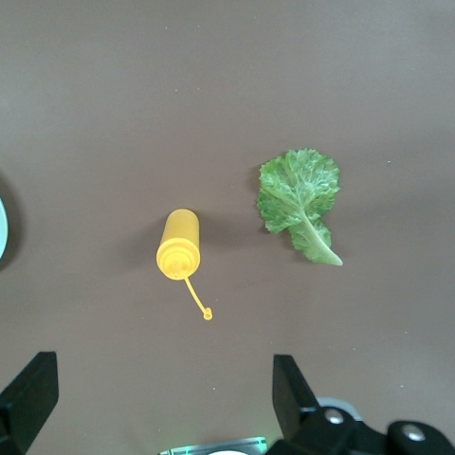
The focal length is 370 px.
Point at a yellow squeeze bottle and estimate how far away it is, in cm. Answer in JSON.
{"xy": [178, 256], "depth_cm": 38.5}
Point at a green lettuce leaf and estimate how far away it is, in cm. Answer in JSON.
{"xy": [299, 180], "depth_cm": 49.2}
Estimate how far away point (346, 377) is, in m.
0.614
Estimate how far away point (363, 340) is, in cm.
59.0
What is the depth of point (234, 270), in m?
0.552
